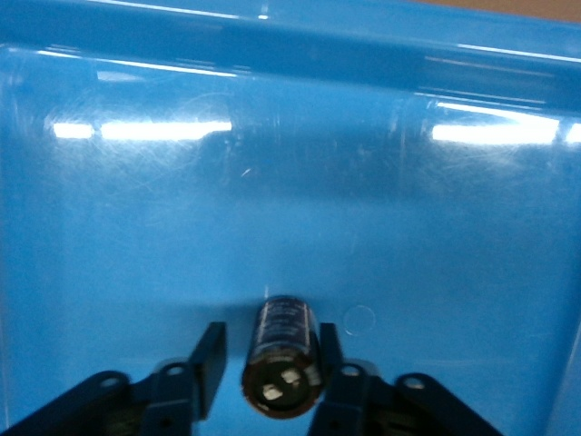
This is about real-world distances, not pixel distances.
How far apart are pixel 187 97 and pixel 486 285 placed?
0.544ft

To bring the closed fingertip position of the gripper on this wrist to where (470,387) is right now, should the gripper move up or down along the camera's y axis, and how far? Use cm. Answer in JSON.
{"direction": "down", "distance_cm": 2.6}

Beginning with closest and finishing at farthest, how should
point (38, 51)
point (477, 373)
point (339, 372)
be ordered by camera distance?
point (339, 372), point (38, 51), point (477, 373)

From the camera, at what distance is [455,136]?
0.515 feet

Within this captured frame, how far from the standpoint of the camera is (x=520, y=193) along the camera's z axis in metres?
0.16

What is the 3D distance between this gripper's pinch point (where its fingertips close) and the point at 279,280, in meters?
0.04

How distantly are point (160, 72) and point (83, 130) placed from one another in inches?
1.63

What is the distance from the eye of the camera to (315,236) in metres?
0.16

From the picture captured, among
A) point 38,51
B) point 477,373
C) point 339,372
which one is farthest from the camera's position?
point 477,373

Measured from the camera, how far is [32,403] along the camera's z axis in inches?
6.94

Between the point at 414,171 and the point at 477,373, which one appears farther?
the point at 477,373

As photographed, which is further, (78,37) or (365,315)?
(365,315)

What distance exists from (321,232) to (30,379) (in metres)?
0.16

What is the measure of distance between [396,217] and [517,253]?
6.5 cm

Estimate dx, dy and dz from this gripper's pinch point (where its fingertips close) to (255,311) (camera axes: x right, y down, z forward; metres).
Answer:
(-0.008, -0.019, 0.007)

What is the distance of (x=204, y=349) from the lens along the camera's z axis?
135 mm

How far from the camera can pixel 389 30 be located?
121 millimetres

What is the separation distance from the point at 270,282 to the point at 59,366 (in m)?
0.11

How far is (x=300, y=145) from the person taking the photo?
0.509 feet

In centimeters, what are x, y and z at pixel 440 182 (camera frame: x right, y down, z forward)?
(6.8, -1.8, 16.1)

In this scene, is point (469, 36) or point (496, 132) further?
point (496, 132)

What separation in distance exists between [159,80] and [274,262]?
9.3 centimetres

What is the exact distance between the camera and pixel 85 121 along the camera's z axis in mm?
149

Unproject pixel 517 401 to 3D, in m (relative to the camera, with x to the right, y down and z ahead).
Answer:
(0.122, 0.097, 0.189)

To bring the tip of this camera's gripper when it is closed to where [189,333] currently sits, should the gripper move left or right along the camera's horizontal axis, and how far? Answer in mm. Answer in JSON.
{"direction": "left", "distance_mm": 41}

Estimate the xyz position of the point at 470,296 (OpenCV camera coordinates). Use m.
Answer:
(0.089, 0.037, 0.175)

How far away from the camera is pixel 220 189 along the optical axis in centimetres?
15.8
